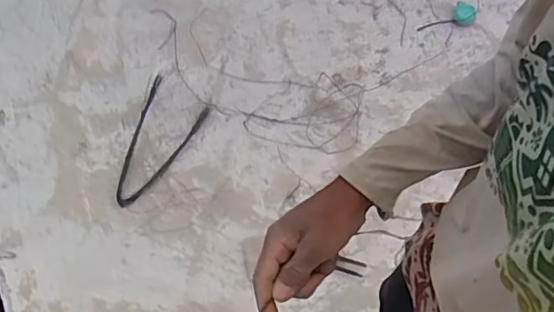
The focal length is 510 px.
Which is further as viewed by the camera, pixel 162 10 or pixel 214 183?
pixel 162 10

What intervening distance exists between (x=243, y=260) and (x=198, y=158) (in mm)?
369

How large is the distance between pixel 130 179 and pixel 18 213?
35.9 cm

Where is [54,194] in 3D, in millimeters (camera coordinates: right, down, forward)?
(-695, 121, 1609)

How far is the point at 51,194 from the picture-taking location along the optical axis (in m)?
1.650

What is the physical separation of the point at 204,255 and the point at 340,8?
1.048 m

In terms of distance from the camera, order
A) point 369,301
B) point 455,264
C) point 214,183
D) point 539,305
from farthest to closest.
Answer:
point 214,183
point 369,301
point 455,264
point 539,305

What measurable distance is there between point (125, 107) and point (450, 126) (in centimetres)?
144.5

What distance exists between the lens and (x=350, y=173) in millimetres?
501

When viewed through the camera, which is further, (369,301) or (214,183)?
(214,183)

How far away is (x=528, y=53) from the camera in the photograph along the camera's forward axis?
1.229 feet

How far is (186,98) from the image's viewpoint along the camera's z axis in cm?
174.8

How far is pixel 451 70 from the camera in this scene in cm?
179.9

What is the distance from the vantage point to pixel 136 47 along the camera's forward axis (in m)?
1.867

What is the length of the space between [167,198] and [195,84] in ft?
1.401

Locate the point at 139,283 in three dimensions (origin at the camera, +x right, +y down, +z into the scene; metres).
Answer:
(-0.401, 0.372, 1.504)

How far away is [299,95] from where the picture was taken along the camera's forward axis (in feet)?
5.817

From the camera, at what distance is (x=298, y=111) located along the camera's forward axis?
1744mm

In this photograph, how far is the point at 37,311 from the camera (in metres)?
1.443

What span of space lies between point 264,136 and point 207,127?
0.630 ft

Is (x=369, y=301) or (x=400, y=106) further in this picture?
(x=400, y=106)

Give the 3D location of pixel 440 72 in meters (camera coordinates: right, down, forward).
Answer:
(0.572, -0.293, 1.797)

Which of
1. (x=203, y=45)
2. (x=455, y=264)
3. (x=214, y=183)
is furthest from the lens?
(x=203, y=45)
